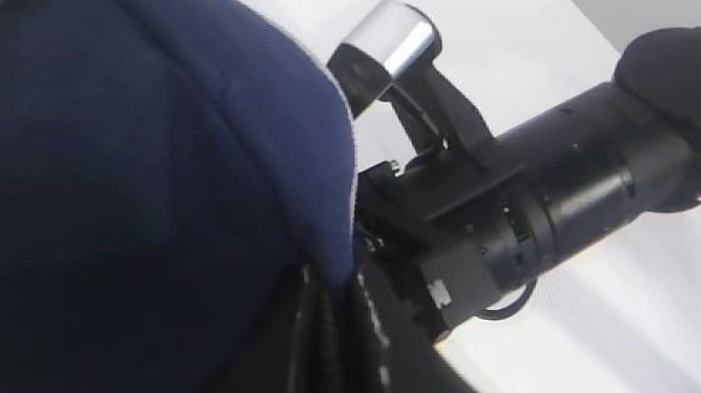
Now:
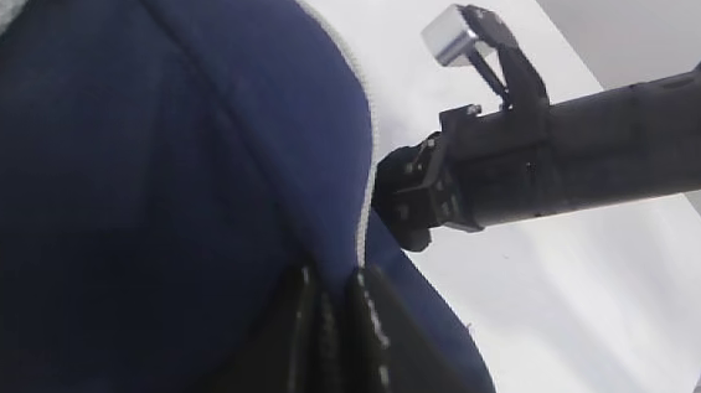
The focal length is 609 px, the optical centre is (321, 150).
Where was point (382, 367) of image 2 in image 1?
on the gripper
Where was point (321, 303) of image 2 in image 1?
on the gripper
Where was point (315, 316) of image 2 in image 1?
on the gripper
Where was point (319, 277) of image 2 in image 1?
on the gripper
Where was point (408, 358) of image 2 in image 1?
on the gripper
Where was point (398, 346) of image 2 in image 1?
on the gripper
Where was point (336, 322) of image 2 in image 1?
on the gripper
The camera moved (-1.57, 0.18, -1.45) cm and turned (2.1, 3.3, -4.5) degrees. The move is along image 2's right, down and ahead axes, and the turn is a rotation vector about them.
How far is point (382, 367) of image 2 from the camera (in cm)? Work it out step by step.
Same point in image 1: it moves with the camera, so can't triangulate
Depth ≈ 8.1 cm
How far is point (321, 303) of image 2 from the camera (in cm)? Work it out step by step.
Same point in image 1: it moves with the camera, so can't triangulate
Depth ≈ 10.2 cm
